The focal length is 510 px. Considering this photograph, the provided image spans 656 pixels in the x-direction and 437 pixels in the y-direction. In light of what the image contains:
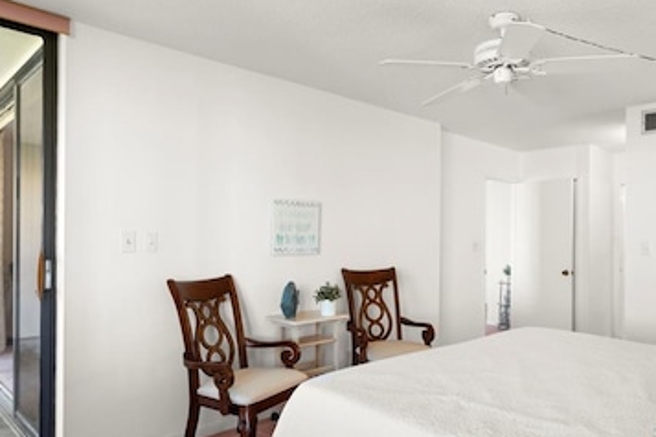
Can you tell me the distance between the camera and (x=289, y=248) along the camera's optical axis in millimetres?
3780

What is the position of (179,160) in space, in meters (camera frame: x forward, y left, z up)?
(3.33, 0.89, 0.34)

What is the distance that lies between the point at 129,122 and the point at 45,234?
77 centimetres

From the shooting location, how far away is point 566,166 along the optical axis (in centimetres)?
561

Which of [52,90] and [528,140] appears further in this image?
[528,140]

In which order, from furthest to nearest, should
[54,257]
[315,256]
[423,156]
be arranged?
1. [423,156]
2. [315,256]
3. [54,257]

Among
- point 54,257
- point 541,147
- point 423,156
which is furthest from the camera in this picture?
point 541,147

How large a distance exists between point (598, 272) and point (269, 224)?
393cm

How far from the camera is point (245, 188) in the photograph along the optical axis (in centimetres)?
360

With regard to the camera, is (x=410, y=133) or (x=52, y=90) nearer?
(x=52, y=90)

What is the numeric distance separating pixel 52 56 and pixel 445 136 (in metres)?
3.40

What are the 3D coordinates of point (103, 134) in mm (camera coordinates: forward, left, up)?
(3075, 1213, 451)

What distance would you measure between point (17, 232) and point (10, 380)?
875 mm

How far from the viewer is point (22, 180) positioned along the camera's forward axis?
3.17 m

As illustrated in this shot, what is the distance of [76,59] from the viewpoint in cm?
302

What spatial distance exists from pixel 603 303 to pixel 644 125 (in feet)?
7.34

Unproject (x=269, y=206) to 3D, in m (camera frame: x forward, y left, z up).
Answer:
(3.70, 0.39, 0.07)

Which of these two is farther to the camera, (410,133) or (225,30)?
(410,133)

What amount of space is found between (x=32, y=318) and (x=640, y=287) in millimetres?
4403

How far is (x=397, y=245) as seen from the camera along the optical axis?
4.49 m

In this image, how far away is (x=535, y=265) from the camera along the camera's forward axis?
590 centimetres

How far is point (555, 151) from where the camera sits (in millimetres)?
5733

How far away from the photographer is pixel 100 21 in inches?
118
